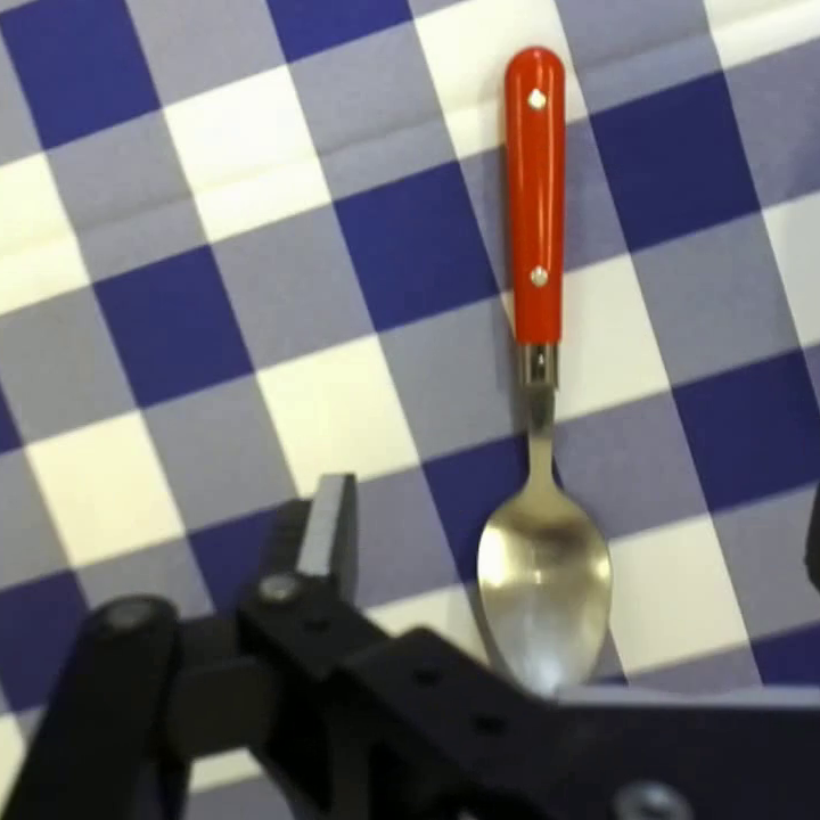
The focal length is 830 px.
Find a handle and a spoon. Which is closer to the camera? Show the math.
Handle: at (536, 70), depth ≈ 23.8 cm
Spoon: at (541, 544), depth ≈ 26.2 cm
Depths: 23.8 < 26.2
Closer to the camera: handle
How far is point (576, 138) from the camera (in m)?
0.249
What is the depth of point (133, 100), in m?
0.257
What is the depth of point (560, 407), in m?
0.259
